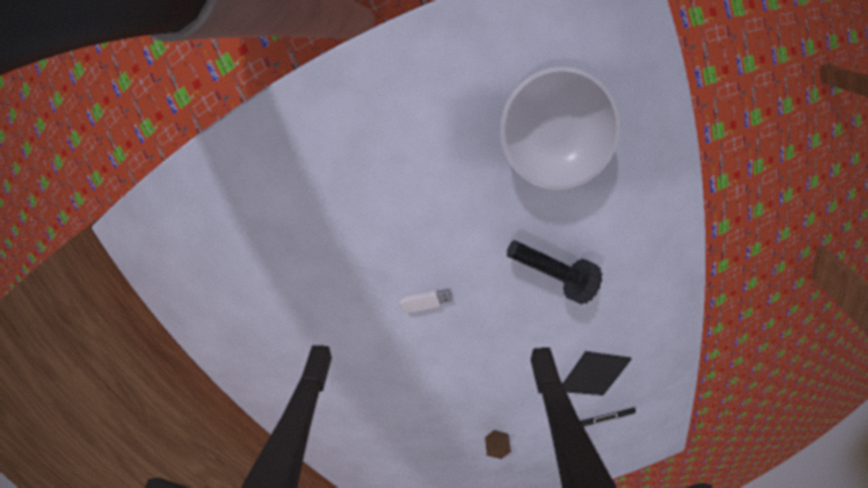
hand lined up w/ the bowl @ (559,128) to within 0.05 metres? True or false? False.
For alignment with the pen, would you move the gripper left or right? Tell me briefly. Should be right.
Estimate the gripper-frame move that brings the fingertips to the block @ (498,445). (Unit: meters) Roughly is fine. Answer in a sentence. Go 0.08 metres right, 0.34 metres down and 0.16 metres forward.
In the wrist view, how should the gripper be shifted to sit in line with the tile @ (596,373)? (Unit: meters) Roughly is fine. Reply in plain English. 0.19 metres right and 0.23 metres down to line up with the tile @ (596,373).
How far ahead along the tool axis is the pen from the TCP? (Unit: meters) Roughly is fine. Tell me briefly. Roughly 0.18 metres.
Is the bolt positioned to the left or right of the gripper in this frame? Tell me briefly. Right, that's it.
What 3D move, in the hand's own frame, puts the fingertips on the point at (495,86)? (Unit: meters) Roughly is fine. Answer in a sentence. Go 0.05 metres right, 0.07 metres up and 0.19 metres forward.
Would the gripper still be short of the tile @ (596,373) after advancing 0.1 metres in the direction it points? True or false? True.
